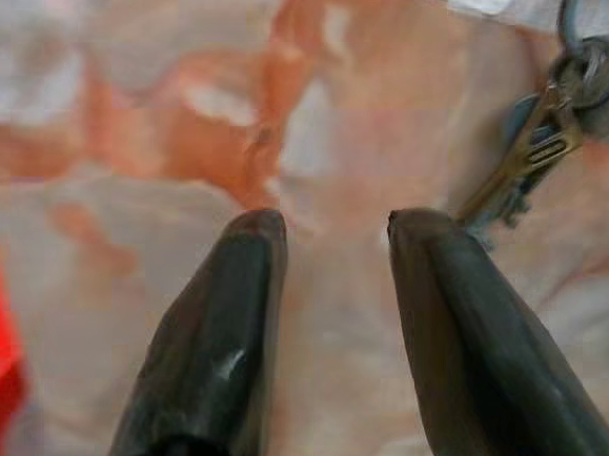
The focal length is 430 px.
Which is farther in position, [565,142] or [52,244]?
[52,244]

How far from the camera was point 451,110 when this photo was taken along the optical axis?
124 millimetres

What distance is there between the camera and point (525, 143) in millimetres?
119

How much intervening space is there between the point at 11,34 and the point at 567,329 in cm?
20.3

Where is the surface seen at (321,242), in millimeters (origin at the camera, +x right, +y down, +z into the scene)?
(5, 5, 136)

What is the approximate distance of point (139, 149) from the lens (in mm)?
144

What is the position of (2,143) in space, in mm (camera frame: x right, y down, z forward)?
(-95, -27, 135)

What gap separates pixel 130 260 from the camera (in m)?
0.16

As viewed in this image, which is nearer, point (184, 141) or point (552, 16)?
point (552, 16)

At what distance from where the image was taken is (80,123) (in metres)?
0.14

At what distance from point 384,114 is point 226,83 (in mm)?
48

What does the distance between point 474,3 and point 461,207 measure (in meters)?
0.06

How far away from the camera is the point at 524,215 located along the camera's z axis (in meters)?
0.15

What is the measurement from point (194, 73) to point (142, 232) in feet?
0.20

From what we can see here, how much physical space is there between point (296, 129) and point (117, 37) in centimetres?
5.8

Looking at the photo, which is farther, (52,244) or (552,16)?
(52,244)

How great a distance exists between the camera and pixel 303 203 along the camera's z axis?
0.14m

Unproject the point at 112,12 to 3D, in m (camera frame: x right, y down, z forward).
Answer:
(-0.055, -0.062, 0.122)

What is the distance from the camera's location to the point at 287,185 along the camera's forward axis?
0.469ft

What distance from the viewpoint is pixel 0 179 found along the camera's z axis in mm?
143

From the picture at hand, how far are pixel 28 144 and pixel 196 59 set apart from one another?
2.49 inches
